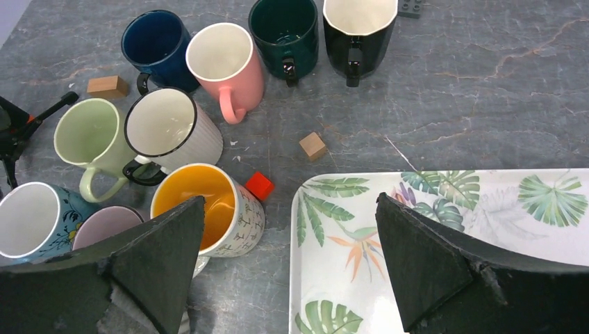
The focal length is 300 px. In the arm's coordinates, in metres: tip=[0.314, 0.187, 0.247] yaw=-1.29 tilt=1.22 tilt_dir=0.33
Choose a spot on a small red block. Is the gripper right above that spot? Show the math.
Small red block: pixel (260, 187)
Going straight down, the gripper lands at: (317, 242)
Error right in the image ~ -0.067 m
Error up in the image ~ 0.066 m
Image right, in the arm's axes = (cos(yaw), sin(yaw)) = (cos(-1.29), sin(-1.29)) = (0.277, -0.961)
Image up, in the arm's axes = (-sin(yaw), cos(yaw)) = (0.961, 0.277)
Move = error right * image right + error up * image up = -0.067 * (0.277, -0.961) + 0.066 * (0.961, 0.277) = (0.045, 0.083) m
Goal = tip + move = (0.314, 0.187) + (0.045, 0.083) = (0.359, 0.270) m
Distance to move = sqrt(0.045**2 + 0.083**2) = 0.094 m
Lined up (within 0.02 m)? 0.094 >= 0.02, so no
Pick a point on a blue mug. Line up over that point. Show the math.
Blue mug: pixel (156, 35)
Going straight down, the gripper lands at: (317, 242)
Error right in the image ~ -0.219 m
Error up in the image ~ 0.286 m
Image right, in the arm's axes = (cos(yaw), sin(yaw)) = (cos(-1.29), sin(-1.29)) = (0.277, -0.961)
Image up, in the arm's axes = (-sin(yaw), cos(yaw)) = (0.961, 0.277)
Move = error right * image right + error up * image up = -0.219 * (0.277, -0.961) + 0.286 * (0.961, 0.277) = (0.214, 0.290) m
Goal = tip + move = (0.314, 0.187) + (0.214, 0.290) = (0.528, 0.477) m
Distance to move = sqrt(0.214**2 + 0.290**2) = 0.360 m
Lined up already (within 0.02 m)? 0.360 >= 0.02, so no
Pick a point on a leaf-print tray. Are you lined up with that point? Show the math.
Leaf-print tray: pixel (518, 208)
Going straight down, the gripper lands at: (317, 242)
Error right in the image ~ 0.235 m
Error up in the image ~ 0.036 m
Image right, in the arm's axes = (cos(yaw), sin(yaw)) = (cos(-1.29), sin(-1.29)) = (0.277, -0.961)
Image up, in the arm's axes = (-sin(yaw), cos(yaw)) = (0.961, 0.277)
Move = error right * image right + error up * image up = 0.235 * (0.277, -0.961) + 0.036 * (0.961, 0.277) = (0.100, -0.216) m
Goal = tip + move = (0.314, 0.187) + (0.100, -0.216) = (0.414, -0.029) m
Distance to move = sqrt(0.100**2 + (-0.216)**2) = 0.238 m
Lined up (within 0.02 m)? 0.238 >= 0.02, so no
